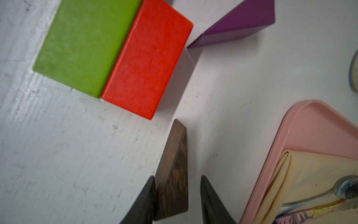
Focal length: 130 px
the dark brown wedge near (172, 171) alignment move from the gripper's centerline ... left: 0 cm, then up: 2 cm
